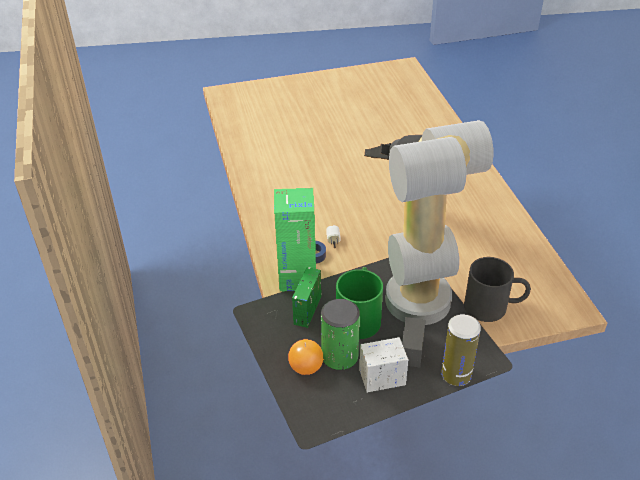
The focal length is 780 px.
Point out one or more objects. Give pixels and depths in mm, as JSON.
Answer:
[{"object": "can", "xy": [340, 333], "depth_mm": 1317}]

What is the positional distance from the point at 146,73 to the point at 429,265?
2391 millimetres

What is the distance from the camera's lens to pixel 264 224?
1.688 meters

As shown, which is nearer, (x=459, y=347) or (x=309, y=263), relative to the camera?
(x=459, y=347)

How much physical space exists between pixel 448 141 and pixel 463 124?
0.465ft

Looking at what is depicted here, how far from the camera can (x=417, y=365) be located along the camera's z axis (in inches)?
54.57

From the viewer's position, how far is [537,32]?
3670 millimetres

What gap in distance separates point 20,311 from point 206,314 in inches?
22.46

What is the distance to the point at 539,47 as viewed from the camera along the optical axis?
3.562 meters

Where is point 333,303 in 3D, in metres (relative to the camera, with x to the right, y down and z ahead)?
(0.023, 0.110, 1.342)

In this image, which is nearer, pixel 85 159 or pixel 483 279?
pixel 483 279

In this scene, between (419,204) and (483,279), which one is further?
(483,279)

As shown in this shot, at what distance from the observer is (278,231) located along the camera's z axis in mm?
1429

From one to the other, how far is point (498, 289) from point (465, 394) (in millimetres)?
786

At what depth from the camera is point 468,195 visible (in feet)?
5.757

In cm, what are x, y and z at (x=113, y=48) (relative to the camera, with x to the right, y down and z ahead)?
(-95.8, -88.8, 360.1)

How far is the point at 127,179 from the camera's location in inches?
112.43

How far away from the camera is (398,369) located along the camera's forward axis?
1326 mm
